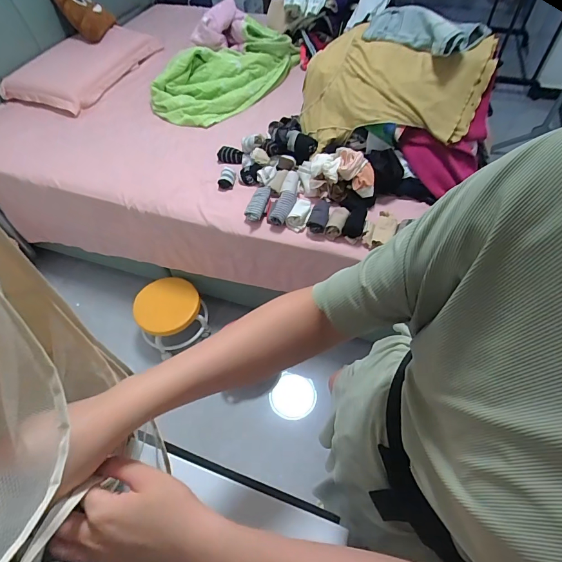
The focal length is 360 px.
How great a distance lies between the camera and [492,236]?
0.24 meters

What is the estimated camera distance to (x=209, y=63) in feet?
5.06

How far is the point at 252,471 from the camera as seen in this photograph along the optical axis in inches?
47.21

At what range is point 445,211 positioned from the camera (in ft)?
0.91

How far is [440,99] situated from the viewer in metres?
1.09

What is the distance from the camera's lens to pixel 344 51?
3.858 feet

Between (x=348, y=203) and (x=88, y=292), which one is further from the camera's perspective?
(x=88, y=292)

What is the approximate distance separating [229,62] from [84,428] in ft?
5.48

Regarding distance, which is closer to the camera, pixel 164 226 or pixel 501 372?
pixel 501 372

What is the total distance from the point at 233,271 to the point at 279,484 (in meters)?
0.74

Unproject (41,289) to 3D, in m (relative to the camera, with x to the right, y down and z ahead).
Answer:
(-0.200, 0.007, 0.301)

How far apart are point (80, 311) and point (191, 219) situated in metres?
0.95

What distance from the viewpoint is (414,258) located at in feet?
0.95

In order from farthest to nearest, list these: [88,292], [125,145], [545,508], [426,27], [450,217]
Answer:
1. [88,292]
2. [125,145]
3. [426,27]
4. [450,217]
5. [545,508]

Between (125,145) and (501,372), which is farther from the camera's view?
(125,145)

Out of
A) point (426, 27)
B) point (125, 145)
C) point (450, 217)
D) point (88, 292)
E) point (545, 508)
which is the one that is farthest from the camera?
point (88, 292)

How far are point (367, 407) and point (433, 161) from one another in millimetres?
948

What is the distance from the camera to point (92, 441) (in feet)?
0.90

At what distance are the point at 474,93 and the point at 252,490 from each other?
4.060 ft

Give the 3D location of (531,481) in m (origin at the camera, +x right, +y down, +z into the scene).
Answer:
(0.154, 0.124, 0.222)

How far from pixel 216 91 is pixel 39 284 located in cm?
150.4

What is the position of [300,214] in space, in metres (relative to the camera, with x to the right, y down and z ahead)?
(0.061, -0.213, 1.152)

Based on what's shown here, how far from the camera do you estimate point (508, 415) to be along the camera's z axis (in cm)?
24.0
